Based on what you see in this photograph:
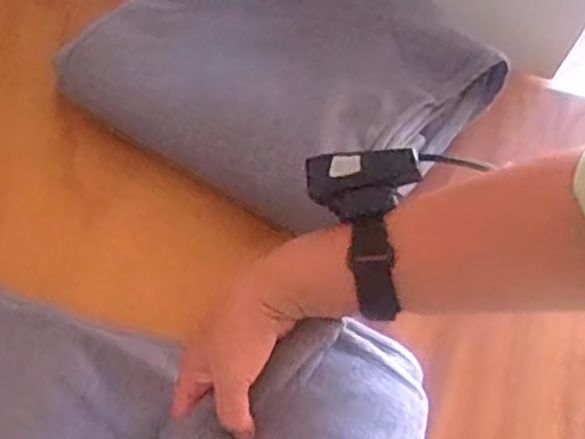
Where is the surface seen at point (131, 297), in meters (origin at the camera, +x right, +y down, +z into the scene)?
(-0.134, 0.065, 0.584)

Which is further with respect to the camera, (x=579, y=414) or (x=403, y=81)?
(x=403, y=81)

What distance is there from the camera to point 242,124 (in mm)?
585

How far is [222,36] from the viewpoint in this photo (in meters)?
0.622

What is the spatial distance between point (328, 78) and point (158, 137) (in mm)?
153

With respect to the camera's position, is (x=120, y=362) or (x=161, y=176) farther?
(x=161, y=176)

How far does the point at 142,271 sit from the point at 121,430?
14.5 centimetres

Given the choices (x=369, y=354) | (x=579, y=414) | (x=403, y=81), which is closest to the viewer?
(x=369, y=354)

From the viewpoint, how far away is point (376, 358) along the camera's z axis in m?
0.480

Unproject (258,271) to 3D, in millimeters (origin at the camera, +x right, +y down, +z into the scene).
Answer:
(-21, 32, 430)

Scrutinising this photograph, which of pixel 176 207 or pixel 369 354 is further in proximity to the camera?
pixel 176 207

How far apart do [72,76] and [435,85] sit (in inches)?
12.22

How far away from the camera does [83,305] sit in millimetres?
576

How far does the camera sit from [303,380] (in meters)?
0.458

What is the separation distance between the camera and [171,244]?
0.599 meters

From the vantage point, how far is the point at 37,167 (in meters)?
0.600

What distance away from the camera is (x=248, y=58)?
24.13 inches

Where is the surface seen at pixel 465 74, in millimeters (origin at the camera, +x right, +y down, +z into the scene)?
(146, -124, 630)

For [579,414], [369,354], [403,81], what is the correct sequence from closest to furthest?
[369,354] < [579,414] < [403,81]

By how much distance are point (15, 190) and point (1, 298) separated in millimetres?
105

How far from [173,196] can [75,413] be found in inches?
7.96

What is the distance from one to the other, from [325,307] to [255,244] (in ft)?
0.550

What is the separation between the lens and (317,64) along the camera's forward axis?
622mm
